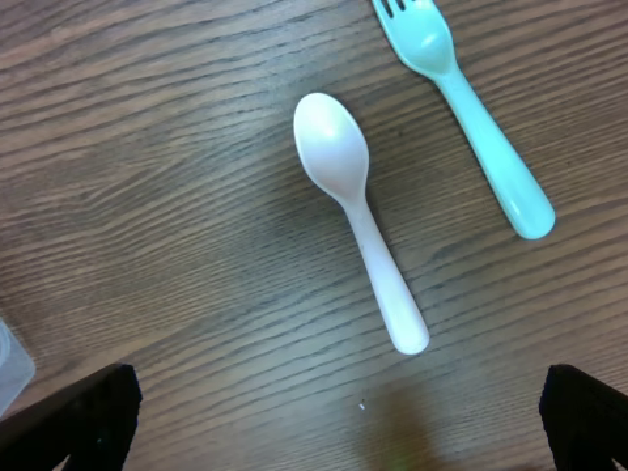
| in-plane offset from the gripper's centerline to the teal fork (centimetres; count right and up as positive) | (3.5, 7.7) |
| the teal fork camera range (centimetres) | 19.0 |
| the white spoon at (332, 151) from gripper fingertips (centimetres) | 13.1 |
